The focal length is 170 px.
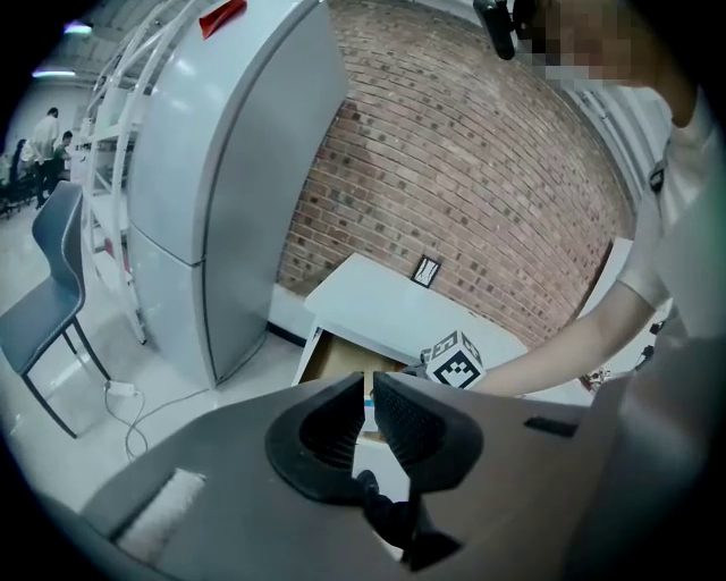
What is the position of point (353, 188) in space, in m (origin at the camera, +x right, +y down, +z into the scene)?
(-0.062, -0.493, 0.780)

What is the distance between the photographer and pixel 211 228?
354 millimetres

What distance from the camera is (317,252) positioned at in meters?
0.92

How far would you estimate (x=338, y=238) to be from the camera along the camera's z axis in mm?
882

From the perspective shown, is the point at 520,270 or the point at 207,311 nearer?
the point at 207,311

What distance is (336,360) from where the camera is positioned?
53.3 cm

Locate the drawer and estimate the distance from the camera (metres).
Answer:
[339,358], 0.542 metres

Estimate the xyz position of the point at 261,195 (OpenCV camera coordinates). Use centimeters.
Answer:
(-35.9, -31.7, 49.3)

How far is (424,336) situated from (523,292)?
966mm

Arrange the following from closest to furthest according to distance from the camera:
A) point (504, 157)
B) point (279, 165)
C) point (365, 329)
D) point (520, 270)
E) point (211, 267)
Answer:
point (365, 329)
point (211, 267)
point (279, 165)
point (504, 157)
point (520, 270)

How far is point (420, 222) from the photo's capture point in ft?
2.67

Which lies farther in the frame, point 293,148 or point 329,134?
point 329,134

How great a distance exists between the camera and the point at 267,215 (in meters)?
0.58

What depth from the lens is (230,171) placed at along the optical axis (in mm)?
321

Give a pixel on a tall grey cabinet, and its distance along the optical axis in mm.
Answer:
[227,194], 352 mm

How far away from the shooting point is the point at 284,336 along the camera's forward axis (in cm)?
108.4

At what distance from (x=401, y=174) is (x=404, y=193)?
3.82 inches

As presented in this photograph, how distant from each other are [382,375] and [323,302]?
30.4cm

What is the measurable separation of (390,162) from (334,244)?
0.51 m
